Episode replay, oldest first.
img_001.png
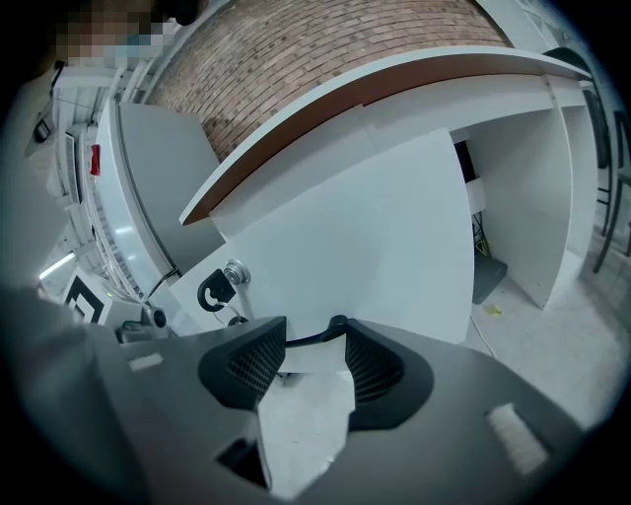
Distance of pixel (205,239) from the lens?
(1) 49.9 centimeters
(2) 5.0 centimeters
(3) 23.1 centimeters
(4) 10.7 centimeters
(1)
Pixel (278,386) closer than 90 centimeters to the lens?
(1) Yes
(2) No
(1)
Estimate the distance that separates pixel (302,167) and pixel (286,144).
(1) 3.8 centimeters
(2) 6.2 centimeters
(1)
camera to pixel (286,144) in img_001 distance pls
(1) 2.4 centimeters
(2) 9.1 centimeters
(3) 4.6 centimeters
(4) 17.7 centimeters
(4)
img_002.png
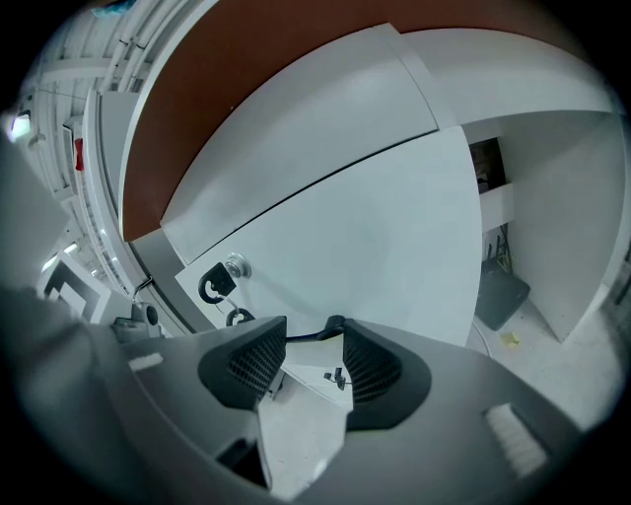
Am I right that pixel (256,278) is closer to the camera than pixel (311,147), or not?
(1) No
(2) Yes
(1)
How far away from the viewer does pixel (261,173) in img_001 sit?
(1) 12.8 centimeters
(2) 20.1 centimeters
(2)
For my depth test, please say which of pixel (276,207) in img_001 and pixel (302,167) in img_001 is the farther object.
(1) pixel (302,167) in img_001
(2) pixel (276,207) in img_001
(2)
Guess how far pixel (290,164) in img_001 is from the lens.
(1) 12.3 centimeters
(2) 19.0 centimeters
(2)
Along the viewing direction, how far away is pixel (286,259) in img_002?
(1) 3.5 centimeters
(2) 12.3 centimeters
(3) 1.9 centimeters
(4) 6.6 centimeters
(2)
